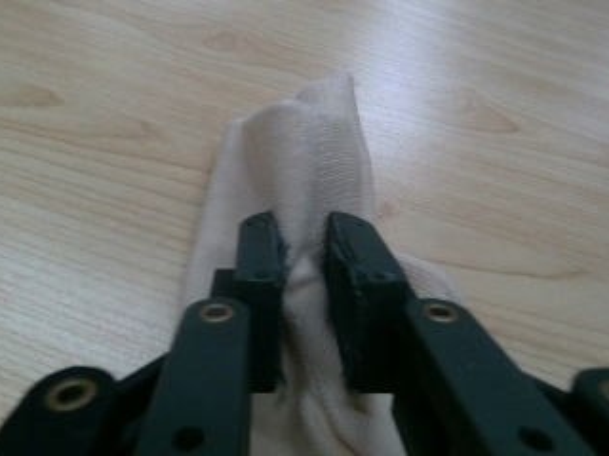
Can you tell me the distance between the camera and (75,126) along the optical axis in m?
0.128

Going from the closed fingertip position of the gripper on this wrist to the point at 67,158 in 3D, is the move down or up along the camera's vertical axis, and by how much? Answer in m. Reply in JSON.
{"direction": "up", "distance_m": 0.028}

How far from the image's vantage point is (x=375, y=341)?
0.075 meters

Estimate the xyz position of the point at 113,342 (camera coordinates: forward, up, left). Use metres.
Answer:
(0.095, -0.028, 0.046)

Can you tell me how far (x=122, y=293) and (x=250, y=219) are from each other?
0.130 feet

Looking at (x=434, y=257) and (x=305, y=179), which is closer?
(x=305, y=179)

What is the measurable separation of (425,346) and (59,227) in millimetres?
98

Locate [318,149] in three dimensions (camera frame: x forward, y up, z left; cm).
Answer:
(10.3, 1.9, -0.3)

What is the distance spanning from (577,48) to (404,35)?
0.094 meters

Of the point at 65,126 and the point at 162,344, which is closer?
the point at 162,344

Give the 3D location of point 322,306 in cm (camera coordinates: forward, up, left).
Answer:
(9.1, -1.7, -0.4)

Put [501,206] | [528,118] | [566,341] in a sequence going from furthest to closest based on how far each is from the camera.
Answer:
[528,118]
[501,206]
[566,341]

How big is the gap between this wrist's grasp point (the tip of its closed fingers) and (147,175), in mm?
54

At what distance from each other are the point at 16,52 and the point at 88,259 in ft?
0.307

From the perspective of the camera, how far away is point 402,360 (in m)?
0.073

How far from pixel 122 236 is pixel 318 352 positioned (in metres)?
0.063

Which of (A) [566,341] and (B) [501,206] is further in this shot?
(B) [501,206]

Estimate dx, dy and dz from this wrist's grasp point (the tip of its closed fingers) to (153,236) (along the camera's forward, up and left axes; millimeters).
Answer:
(0, 4, 42)

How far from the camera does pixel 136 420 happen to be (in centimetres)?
5.9

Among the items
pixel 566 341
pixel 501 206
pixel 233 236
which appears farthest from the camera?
pixel 501 206

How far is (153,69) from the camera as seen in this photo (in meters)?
0.150

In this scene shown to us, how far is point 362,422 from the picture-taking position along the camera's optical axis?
81 mm

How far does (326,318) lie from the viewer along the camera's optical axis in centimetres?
9.0

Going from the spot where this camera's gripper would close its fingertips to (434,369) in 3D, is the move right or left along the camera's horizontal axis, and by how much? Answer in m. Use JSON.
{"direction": "right", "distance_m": 0.019}

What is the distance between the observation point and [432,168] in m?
0.151

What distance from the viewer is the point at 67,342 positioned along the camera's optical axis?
3.66 inches
